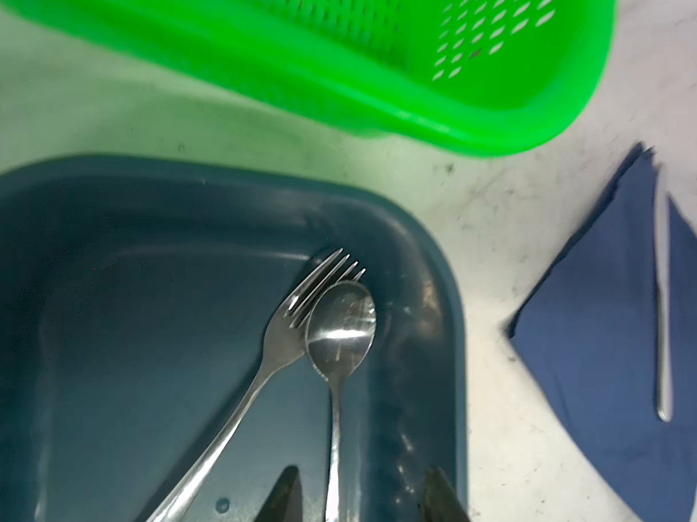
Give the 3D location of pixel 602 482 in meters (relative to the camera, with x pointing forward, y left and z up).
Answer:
(0.256, -0.177, -0.144)

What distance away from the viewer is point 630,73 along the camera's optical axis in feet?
0.979

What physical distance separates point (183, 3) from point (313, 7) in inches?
5.27

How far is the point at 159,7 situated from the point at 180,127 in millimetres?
98

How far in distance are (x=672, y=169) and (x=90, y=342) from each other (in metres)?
0.414

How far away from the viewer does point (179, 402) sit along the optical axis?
0.168 metres

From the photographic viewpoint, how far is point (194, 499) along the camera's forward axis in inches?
6.59

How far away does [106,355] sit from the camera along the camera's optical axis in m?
0.160

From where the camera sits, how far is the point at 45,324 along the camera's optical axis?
0.501ft

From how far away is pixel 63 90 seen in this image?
167 millimetres

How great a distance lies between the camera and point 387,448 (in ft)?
0.601

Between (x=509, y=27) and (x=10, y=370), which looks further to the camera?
(x=509, y=27)

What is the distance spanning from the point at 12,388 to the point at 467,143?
0.572 ft

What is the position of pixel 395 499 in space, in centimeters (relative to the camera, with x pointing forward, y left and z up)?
(17.5, -2.2, -10.3)

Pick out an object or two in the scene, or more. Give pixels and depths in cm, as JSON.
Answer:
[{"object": "tray", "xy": [64, 376], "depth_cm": 15.5}]

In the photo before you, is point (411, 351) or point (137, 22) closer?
point (137, 22)

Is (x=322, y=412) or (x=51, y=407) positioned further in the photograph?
(x=322, y=412)

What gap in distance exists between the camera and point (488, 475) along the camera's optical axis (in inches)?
8.81
